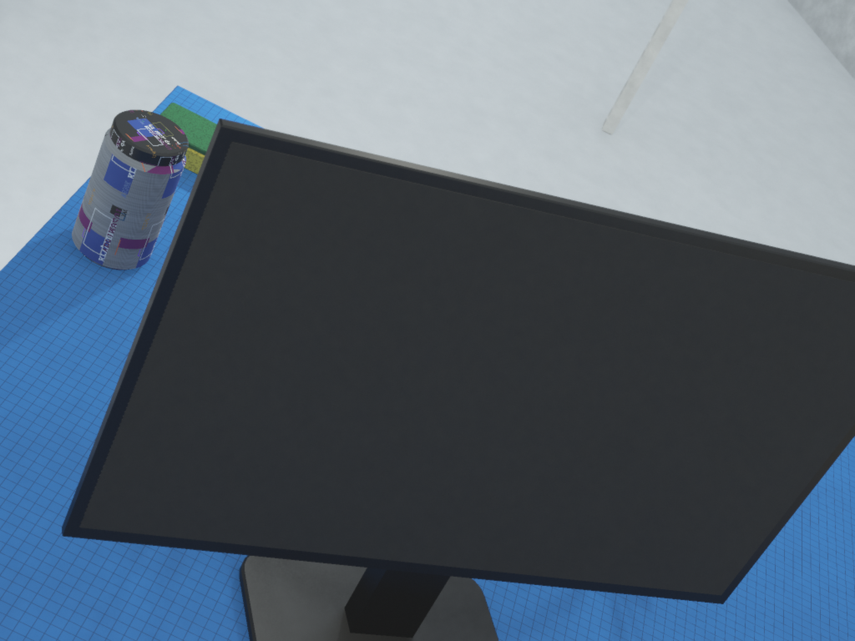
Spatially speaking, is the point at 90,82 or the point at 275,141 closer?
the point at 275,141

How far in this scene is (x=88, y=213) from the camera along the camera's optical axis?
4.560 feet

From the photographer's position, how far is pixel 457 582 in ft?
4.14

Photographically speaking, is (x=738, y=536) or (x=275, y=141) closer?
(x=275, y=141)

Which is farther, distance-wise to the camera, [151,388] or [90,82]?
[90,82]

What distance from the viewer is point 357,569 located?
4.023 ft

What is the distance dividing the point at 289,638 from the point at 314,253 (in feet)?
1.24

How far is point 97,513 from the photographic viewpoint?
1.00 m

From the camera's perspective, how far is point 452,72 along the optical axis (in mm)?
3952

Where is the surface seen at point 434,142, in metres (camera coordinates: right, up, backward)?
(0.017, 0.434, -3.604)

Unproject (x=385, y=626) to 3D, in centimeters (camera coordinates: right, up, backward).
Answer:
(-3.3, -24.3, -117.4)

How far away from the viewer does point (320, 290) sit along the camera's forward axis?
3.009 ft

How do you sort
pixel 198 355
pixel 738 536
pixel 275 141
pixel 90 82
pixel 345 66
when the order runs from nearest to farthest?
1. pixel 275 141
2. pixel 198 355
3. pixel 738 536
4. pixel 90 82
5. pixel 345 66

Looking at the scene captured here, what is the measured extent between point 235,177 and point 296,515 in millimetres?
299

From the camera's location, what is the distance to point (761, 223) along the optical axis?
4008 millimetres

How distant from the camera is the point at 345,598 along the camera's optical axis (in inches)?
47.07

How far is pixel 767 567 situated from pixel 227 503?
2.189 ft

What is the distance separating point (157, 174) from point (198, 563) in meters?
0.38

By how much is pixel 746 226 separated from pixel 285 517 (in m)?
3.08

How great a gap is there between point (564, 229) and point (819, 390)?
27.9 cm

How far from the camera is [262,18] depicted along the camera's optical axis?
12.273 feet

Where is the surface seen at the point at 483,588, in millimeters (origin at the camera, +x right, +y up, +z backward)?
(48, -232, -1285)

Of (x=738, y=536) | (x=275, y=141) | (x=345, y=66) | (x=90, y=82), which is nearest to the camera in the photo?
(x=275, y=141)
